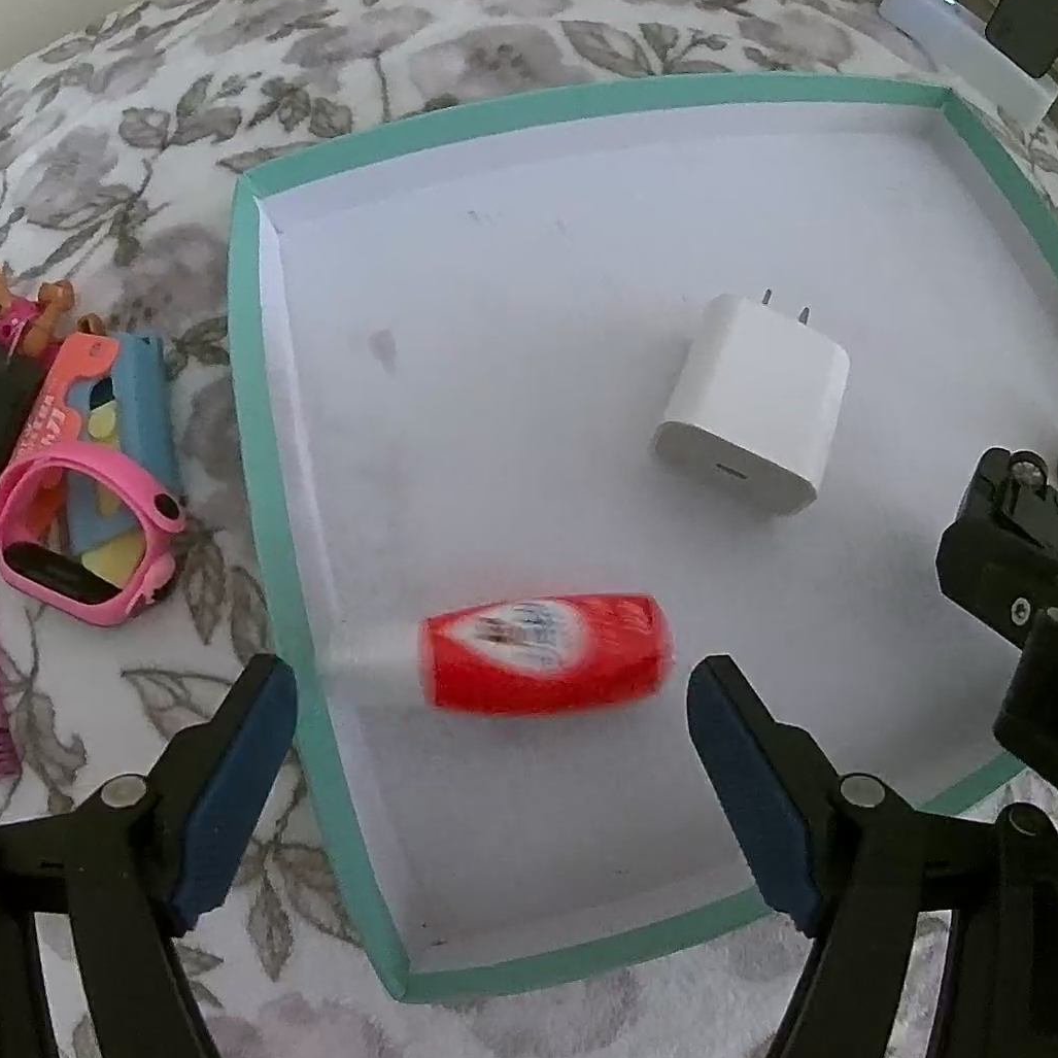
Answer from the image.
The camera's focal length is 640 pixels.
Moving leftward in the image from the red bottle at 555,653, is the gripper heading away from or toward the pink watch? -> toward
Suppose the picture is mirrored top-to-bottom. Is the red bottle at 555,653 then to the right or left of the pink watch? -> right
